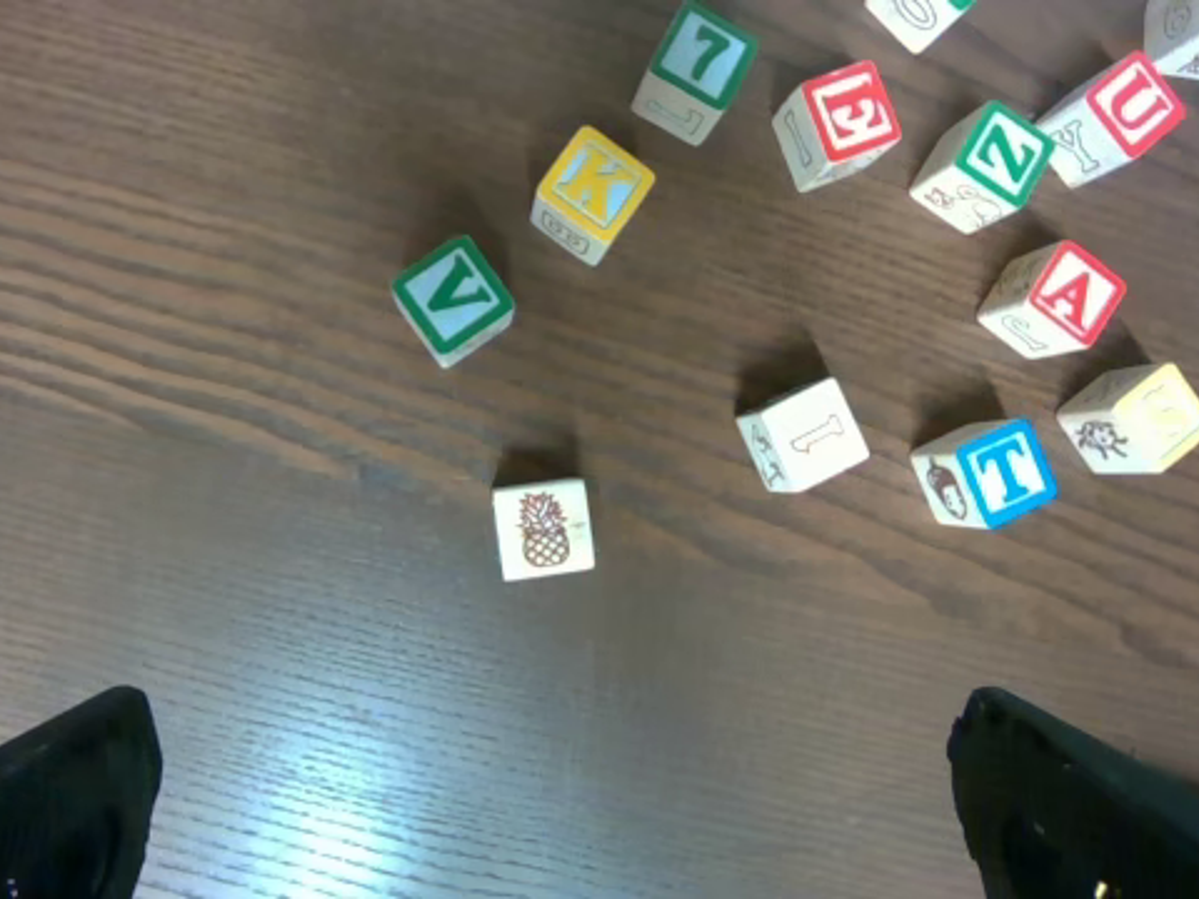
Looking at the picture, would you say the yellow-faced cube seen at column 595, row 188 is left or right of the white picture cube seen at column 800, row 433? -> Left
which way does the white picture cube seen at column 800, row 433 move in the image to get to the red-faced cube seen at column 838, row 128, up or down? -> Up
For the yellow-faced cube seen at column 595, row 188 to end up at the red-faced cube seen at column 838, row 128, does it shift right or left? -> Right
